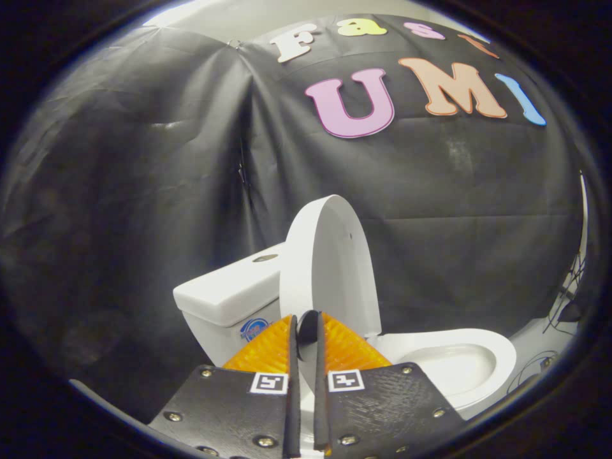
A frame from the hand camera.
Prompt: how far away is the bowl near (455,363) from the camera in this shot
Response: 0.296 meters

Prompt: Determine whether the surface at (380,153) or the surface at (224,316) is closer to the camera.
Response: the surface at (224,316)

Prompt: Please compare the surface at (482,285) and the surface at (227,287) and say which is nearer to the camera.
Response: the surface at (227,287)

Prompt: Checking: how far is the surface at (407,168) from my camera right now?
Response: 0.596 meters

Prompt: How far does the surface at (384,147) lie from the point of view of this shot?
Response: 0.619 meters

Prompt: need distance the bowl near (455,363) to the surface at (482,285)
Response: 0.365 meters

Prompt: From the surface at (227,287), how far is the surface at (380,153)?
Response: 0.647 meters

Prompt: So how far away from us is the surface at (403,123) in this picture?
Response: 0.564 meters

